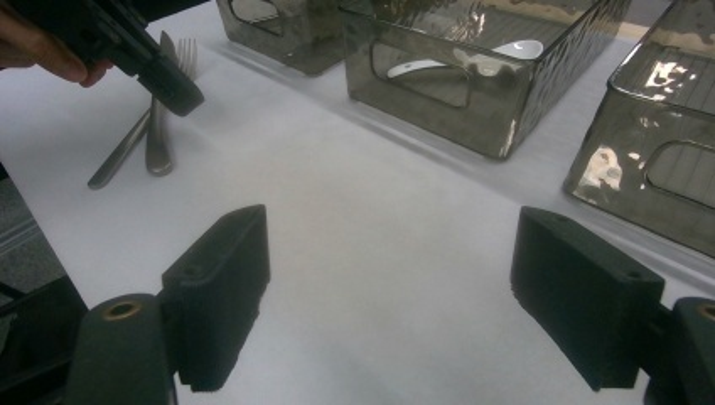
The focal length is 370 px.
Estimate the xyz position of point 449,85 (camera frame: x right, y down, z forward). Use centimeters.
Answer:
(6.4, -8.1, 25.4)

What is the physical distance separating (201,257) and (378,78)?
245 millimetres

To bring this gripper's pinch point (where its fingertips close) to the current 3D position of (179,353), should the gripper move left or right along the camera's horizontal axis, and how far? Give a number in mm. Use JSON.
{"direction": "left", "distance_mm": 41}

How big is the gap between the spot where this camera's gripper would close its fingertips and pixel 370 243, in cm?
10.9

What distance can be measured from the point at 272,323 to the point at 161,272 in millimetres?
79

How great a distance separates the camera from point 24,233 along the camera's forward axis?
107.0 centimetres

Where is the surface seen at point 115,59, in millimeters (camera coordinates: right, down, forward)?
(-154, -91, 232)

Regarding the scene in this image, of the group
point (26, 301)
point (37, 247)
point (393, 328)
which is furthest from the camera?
point (37, 247)

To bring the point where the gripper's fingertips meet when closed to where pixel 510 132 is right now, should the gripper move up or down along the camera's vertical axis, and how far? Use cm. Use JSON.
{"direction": "up", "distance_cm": 5.3}

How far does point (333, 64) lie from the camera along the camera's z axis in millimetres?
363

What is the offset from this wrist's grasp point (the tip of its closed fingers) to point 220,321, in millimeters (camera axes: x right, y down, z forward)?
(-35, 16, -43)

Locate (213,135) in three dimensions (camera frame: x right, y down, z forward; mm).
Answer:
(-119, -55, 303)

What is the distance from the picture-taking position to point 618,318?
6.8cm

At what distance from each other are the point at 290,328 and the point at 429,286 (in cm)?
7.6

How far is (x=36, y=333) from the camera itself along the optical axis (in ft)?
0.88

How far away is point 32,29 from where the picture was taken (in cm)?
20.6

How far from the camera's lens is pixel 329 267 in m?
0.21

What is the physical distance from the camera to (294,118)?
312 mm

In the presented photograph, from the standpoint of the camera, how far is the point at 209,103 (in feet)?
1.10

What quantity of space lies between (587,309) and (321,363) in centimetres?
13.1

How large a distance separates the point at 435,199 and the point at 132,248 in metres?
0.20

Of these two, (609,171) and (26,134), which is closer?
(609,171)

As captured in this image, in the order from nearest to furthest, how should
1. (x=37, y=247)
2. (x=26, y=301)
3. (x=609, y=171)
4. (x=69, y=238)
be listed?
(x=609, y=171), (x=69, y=238), (x=26, y=301), (x=37, y=247)

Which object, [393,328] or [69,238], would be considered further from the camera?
[69,238]

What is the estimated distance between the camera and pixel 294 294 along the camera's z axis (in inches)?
7.88

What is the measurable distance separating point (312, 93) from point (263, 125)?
0.06 m

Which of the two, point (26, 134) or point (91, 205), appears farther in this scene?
point (26, 134)
